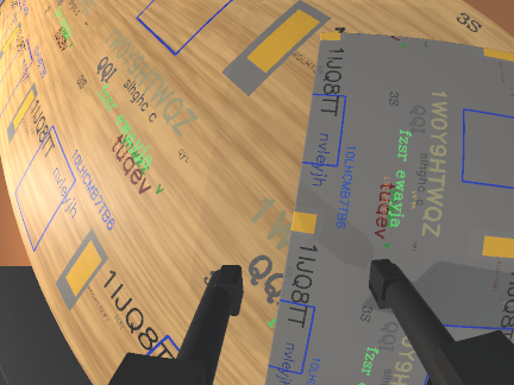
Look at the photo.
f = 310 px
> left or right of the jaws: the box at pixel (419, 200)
right
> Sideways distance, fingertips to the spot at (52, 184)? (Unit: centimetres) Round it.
left by 28
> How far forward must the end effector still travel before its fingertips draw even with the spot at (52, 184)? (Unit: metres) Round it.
0.17
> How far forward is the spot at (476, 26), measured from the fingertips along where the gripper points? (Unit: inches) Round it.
4
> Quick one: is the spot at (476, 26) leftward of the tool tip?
no
